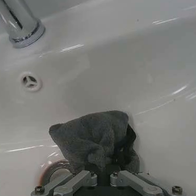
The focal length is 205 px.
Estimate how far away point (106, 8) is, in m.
0.24
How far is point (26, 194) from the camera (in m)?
0.28
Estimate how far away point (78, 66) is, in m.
0.23
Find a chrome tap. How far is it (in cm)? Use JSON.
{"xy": [13, 17], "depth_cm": 23.3}
